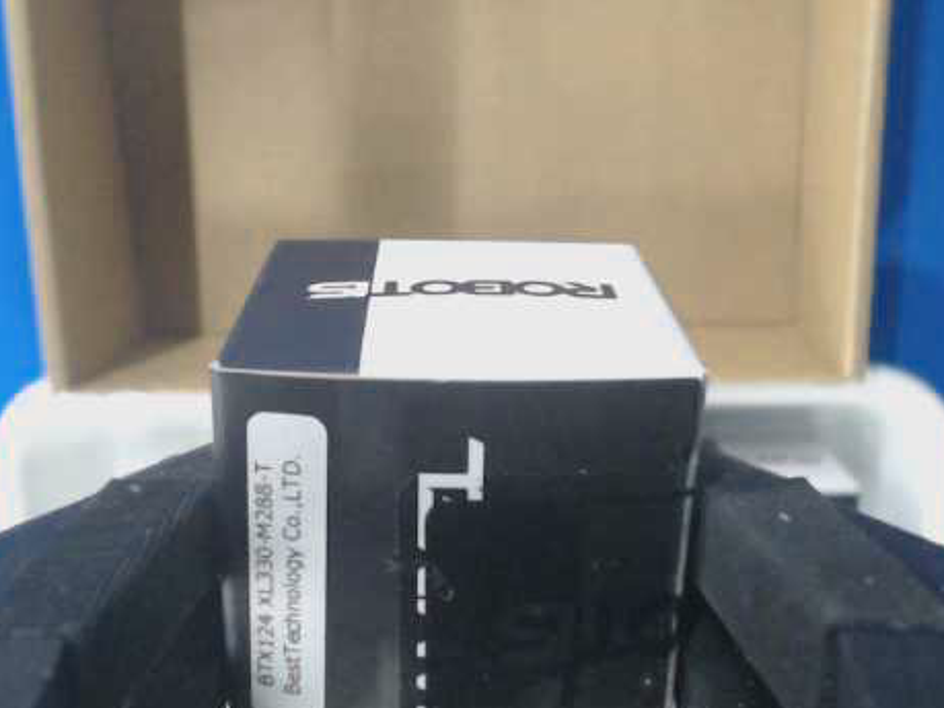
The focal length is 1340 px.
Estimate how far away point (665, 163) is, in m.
0.403
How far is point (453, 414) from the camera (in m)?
0.129
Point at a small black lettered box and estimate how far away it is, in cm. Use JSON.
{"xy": [457, 420], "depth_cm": 13.0}
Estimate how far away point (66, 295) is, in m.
0.363
